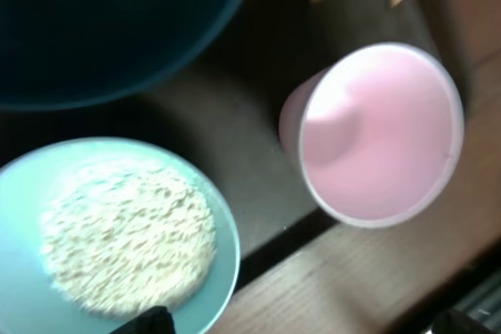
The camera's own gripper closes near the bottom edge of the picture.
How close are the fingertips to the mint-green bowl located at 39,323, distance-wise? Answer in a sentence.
The mint-green bowl located at 39,323 is located 164 mm from the end effector's fingertips.
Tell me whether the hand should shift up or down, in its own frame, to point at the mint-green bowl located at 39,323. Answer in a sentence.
In the gripper's own frame, pointing straight at the mint-green bowl located at 39,323 requires the gripper to move down.
